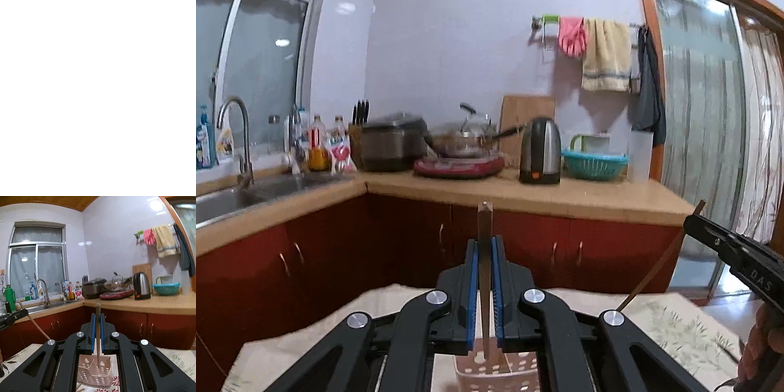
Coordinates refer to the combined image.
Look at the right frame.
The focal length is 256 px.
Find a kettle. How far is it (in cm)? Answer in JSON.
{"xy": [541, 152], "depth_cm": 81.7}
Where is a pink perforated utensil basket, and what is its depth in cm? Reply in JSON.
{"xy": [499, 389], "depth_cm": 21.6}
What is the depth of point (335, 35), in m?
1.16
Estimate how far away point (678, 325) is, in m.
0.37
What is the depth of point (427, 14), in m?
1.27
